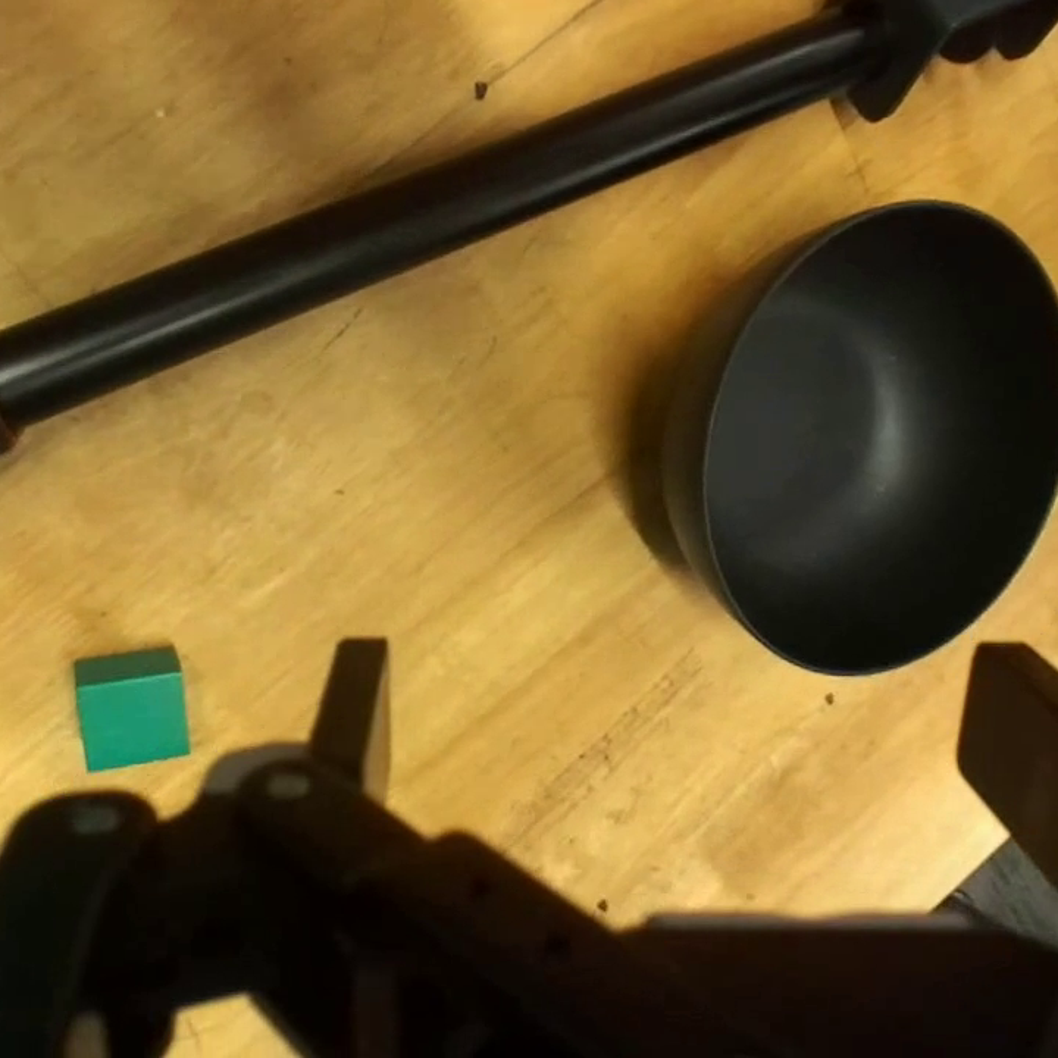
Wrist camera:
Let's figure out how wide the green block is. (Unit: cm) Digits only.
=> 3.4
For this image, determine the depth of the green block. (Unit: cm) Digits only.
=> 35.7
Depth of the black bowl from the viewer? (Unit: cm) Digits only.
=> 44.6
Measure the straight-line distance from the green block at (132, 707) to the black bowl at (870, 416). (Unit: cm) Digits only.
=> 30.9
